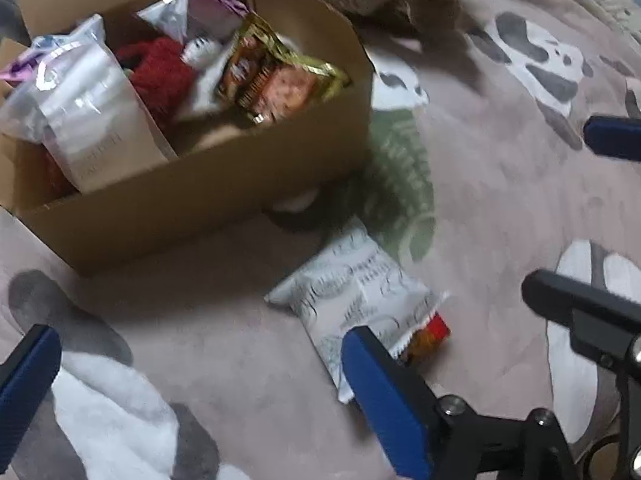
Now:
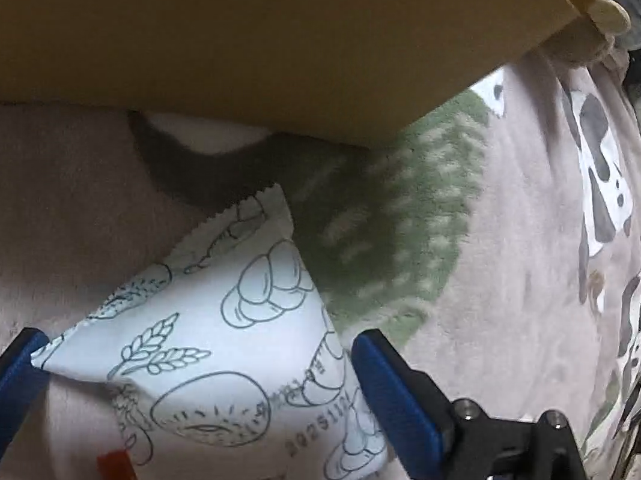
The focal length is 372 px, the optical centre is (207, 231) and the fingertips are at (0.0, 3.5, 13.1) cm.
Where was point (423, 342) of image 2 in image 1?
[442, 230]
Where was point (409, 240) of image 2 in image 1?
[402, 193]
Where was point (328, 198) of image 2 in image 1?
[358, 198]
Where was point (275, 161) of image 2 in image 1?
[329, 196]
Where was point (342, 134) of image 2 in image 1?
[345, 170]
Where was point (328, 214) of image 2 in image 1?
[361, 204]
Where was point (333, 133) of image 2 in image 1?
[341, 172]
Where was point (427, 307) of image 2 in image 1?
[431, 214]
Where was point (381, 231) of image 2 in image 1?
[387, 197]
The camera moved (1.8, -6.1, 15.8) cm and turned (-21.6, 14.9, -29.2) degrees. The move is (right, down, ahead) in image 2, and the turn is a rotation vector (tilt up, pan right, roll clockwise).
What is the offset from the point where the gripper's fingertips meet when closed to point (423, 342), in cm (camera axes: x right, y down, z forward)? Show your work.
In image 1: (442, 230)
Lens distortion: too large to triangulate
Depth ~ 12.3 cm
Right of the camera ~ 8.4 cm
Down from the camera ~ 4.4 cm
From the fingertips = (right, down, depth) - fingertips = (8.4, 4.4, 12.3) - (0.0, 3.5, 13.1) = (8.4, 0.9, -0.8) cm
Would the fingertips close on that exact spot? no
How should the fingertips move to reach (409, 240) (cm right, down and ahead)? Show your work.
In image 1: (402, 193)
Lens distortion: too large to triangulate
Depth ~ 12.2 cm
Right of the camera ~ 7.4 cm
Down from the camera ~ 0.3 cm
From the fingertips = (right, down, depth) - fingertips = (7.4, 0.3, 12.2) - (0.0, 3.5, 13.1) = (7.4, -3.2, -0.9) cm
Would the fingertips close on that exact spot? no
